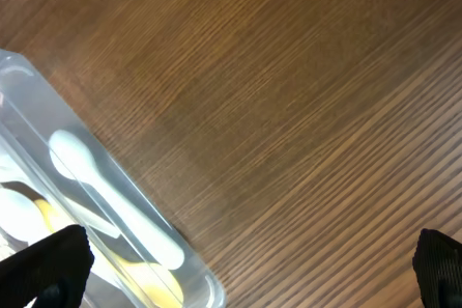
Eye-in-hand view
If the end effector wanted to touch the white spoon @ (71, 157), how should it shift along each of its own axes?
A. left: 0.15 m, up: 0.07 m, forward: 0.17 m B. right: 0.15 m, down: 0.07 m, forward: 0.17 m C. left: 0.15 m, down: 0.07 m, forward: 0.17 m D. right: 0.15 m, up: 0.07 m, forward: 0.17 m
C
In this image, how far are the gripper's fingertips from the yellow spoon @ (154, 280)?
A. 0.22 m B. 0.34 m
A
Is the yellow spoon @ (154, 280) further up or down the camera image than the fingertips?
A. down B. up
A
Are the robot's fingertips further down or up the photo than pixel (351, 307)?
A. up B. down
A
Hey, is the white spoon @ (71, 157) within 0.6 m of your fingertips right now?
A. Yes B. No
A
